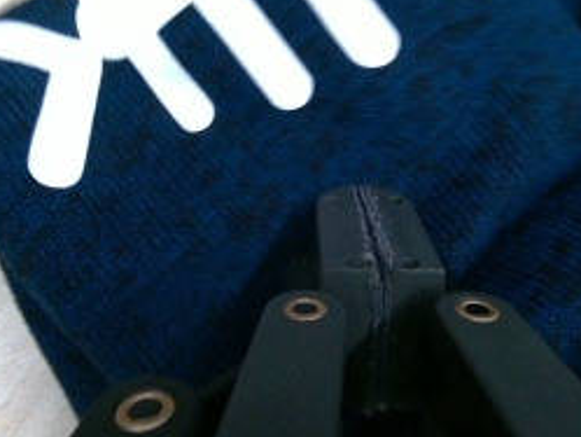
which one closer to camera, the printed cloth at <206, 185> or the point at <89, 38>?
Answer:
printed cloth at <206, 185>
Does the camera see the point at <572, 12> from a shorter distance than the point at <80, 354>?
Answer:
No.
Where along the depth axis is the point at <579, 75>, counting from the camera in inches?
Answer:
5.2
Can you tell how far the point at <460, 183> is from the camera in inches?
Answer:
4.6
